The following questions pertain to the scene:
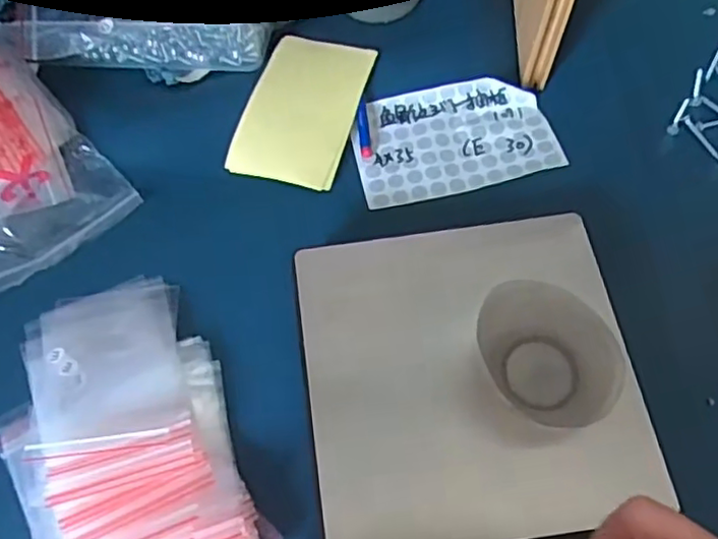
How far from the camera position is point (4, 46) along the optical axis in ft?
1.347

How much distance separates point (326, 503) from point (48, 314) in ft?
0.640

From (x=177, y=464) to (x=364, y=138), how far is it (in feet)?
0.730

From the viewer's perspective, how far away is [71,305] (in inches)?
14.51

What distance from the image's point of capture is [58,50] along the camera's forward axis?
0.403 metres

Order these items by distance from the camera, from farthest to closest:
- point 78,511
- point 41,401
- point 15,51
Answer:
point 15,51 > point 41,401 > point 78,511

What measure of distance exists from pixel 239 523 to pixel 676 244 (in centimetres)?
28.7

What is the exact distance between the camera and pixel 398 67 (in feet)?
1.404

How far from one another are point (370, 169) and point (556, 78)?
0.140m

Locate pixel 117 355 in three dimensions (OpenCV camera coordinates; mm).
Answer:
(-131, 47, 350)

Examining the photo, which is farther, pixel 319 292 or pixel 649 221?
pixel 649 221

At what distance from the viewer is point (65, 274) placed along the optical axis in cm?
37.6

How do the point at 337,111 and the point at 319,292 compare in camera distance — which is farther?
the point at 337,111

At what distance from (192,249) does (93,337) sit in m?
0.074

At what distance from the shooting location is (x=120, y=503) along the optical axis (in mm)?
305

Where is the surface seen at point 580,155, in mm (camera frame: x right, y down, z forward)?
(139, -72, 403)

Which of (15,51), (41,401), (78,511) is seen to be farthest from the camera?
(15,51)

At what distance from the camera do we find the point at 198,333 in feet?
1.168

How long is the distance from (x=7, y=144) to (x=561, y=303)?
1.071ft

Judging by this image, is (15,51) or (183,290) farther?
(15,51)

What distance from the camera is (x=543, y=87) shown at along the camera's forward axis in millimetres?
425

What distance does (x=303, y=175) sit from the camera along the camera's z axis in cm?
39.5

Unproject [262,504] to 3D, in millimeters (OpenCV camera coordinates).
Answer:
(-47, 116, 317)
